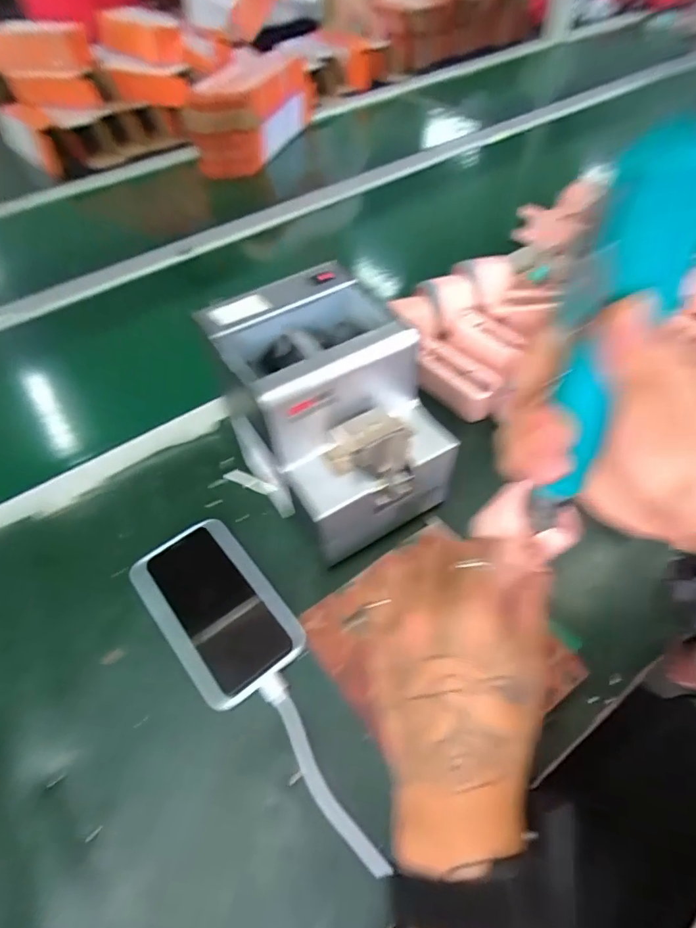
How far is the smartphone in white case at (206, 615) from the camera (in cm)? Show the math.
Opposite edges: (164, 543), (258, 689)
Physical size ≈ 13.6 cm
Size in the image = √((258 - 164)² + (689 - 543)²) = 174 px
Focal length ≈ 490 px
Depth = focal length · physical size / size in the image = 490 · 13.6 / 174 = 38.3 cm
